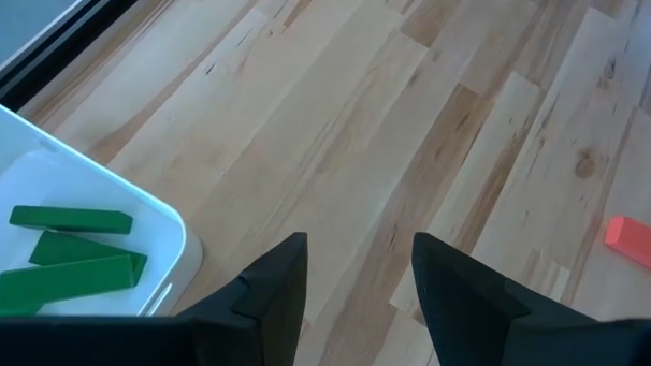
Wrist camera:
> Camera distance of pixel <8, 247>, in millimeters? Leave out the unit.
275
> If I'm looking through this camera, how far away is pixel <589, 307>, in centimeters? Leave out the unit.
30.1
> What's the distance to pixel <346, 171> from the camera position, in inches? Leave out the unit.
12.7
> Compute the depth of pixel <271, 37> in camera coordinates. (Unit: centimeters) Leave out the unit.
36.0
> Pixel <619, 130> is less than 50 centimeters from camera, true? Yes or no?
Yes.
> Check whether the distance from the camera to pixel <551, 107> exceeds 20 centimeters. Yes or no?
Yes.
